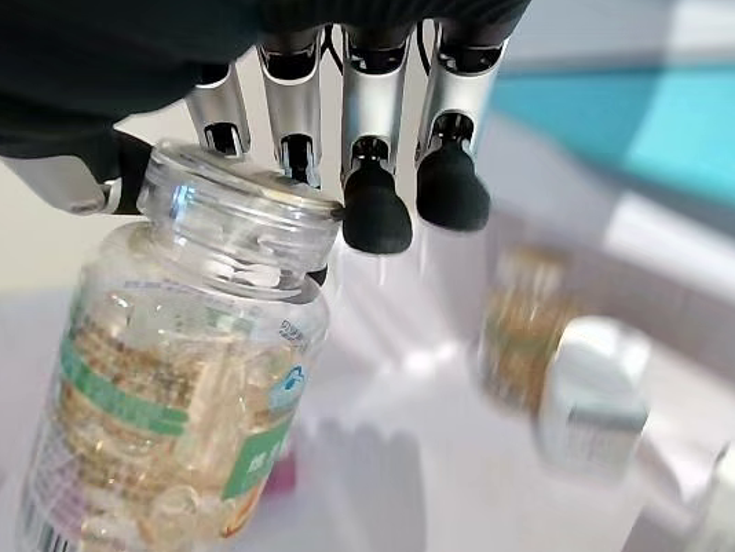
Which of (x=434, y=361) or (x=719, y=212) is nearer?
(x=719, y=212)

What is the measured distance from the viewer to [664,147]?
173 mm

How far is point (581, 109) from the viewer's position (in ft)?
0.686

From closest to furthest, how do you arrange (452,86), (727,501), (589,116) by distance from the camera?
(452,86) < (727,501) < (589,116)

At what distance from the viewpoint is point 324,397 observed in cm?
24.8

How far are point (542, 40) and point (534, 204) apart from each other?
0.285 ft

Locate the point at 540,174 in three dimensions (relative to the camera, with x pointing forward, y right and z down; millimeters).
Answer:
(244, 97, -57)

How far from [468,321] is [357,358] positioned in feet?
0.262

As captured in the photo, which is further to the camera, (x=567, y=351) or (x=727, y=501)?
(x=567, y=351)

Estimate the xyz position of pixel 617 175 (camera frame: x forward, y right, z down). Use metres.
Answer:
(0.196, 0.111, -0.045)

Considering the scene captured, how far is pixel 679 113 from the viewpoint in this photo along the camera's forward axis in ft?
0.542

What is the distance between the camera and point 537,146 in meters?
0.243

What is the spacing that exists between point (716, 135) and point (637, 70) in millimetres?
44

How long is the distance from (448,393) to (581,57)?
193mm

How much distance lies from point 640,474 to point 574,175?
0.494 feet

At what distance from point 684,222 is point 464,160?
0.124 m

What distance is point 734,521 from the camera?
139mm

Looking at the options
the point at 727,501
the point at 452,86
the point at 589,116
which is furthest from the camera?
the point at 589,116

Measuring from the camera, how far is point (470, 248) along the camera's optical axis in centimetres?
28.4

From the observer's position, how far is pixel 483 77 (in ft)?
0.301

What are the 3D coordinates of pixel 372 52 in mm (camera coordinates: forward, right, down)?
(87, 1, -46)

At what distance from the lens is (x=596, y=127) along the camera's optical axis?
0.662ft
